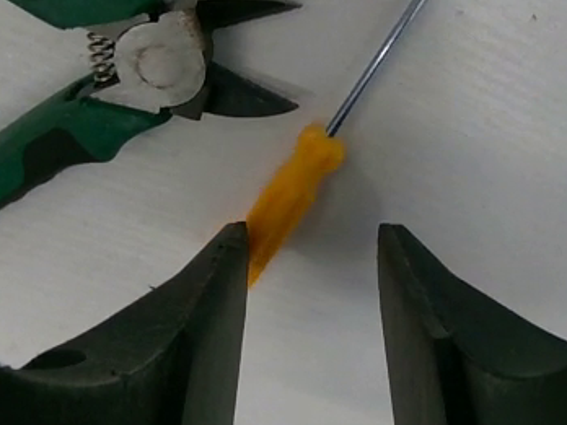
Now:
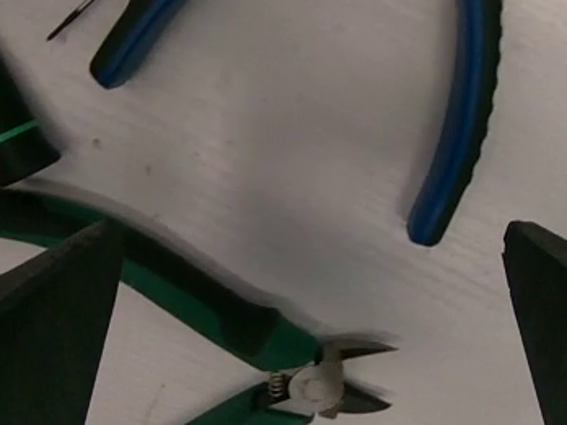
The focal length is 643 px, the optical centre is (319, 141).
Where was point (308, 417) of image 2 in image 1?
[155, 115]
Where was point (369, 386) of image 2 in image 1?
[260, 78]
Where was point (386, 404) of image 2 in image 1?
[290, 105]
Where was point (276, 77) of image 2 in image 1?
out of view
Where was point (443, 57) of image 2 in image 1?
out of view
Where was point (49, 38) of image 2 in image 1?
out of view
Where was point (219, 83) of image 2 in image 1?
out of view
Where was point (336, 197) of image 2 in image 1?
out of view
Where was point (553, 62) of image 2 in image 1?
out of view
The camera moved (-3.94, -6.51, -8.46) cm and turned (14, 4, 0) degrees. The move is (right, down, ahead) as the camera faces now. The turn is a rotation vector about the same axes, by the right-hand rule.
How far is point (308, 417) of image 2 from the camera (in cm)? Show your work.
Match in image 1: (155, 115)
Lens distortion: small
Without the rotation = (155, 115) rotated by (-14, -4, 0) degrees = (102, 275)
Parallax in x = 102 − 308 = -206 px
Pixels from centre = 102 − 319 = -217 px
Depth = (focal length × move right − pixels from centre × move ahead) ÷ parallax = (643 × (-3.94) − (-217) × (-8.46)) ÷ (-206) = (-2533.42 − 1835.82) ÷ (-206) = -4369.24 ÷ (-206) = 21.2 cm
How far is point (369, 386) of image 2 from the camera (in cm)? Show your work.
Match in image 1: (260, 78)
Lens distortion: small
Without the rotation = (260, 78) rotated by (-14, -4, 0) degrees = (214, 236)
Parallax in x = 214 − 369 = -155 px
Pixels from centre = 214 − 319 = -105 px
Depth = (focal length × move right − pixels from centre × move ahead) ÷ parallax = (643 × (-3.94) − (-105) × (-8.46)) ÷ (-155) = (-2533.42 − 888.3) ÷ (-155) = -3421.72 ÷ (-155) = 22.1 cm
